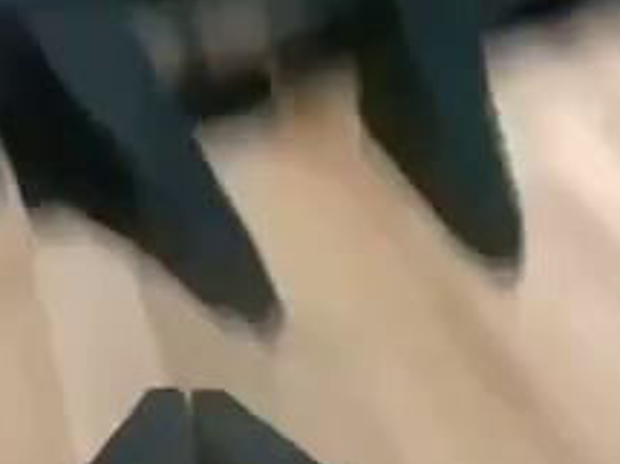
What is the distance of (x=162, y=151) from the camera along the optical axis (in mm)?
182

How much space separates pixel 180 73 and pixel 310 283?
28.0 cm

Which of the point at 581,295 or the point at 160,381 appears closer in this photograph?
the point at 160,381

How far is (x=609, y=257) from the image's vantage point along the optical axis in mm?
510

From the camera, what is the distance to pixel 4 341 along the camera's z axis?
44.1 centimetres

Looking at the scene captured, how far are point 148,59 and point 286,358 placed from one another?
10.21 inches

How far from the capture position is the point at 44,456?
38.3 centimetres

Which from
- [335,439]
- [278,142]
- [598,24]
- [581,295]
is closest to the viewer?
[335,439]

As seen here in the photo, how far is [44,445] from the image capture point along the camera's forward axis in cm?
38.9

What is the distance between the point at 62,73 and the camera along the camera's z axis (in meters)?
0.18

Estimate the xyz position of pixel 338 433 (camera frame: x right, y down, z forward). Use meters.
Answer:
(0.011, 0.085, 0.403)

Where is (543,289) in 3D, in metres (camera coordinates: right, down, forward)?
(0.109, 0.029, 0.487)

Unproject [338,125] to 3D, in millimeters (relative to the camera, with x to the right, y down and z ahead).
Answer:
(15, -67, 614)

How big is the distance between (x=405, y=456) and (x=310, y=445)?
38 millimetres

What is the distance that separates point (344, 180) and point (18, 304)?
8.09 inches

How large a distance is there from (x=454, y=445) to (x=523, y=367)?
0.196 ft

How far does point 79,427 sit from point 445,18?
0.872 ft

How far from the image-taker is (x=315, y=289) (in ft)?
1.58

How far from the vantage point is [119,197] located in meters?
0.18

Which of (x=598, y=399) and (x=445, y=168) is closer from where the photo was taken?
(x=445, y=168)

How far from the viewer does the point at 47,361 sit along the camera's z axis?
43.1cm

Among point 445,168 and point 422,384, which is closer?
point 445,168

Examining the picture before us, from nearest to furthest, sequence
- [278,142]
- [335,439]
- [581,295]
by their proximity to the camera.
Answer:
[335,439], [581,295], [278,142]
